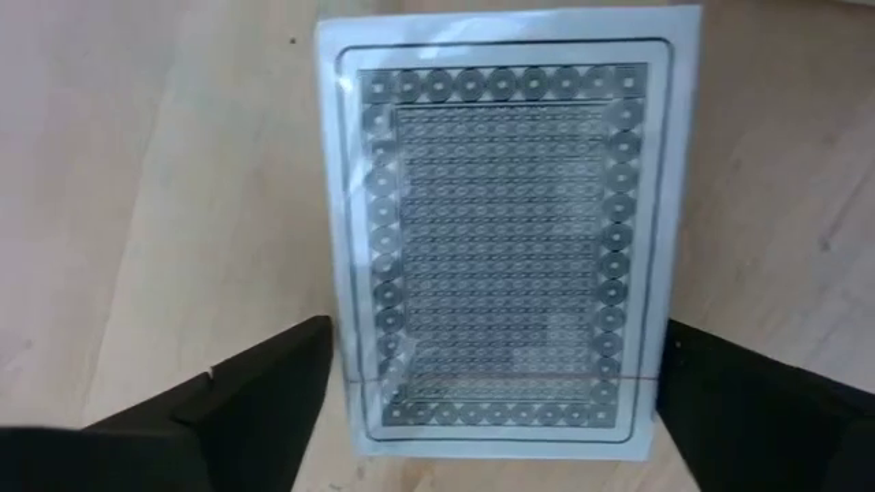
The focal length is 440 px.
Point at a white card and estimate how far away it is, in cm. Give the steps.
Position in the image: (499, 233)
Edge pixels: (332, 239), (675, 233)
Apparent size = √((675 - 332)² + (239 - 233)²) = 343 px
True size ≈ 6.4 cm
Depth = focal length · true size / apparent size = 440 · 6.4 / 343 = 8.2 cm
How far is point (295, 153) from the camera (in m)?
0.096
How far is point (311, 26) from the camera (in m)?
0.089
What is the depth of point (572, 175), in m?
0.079
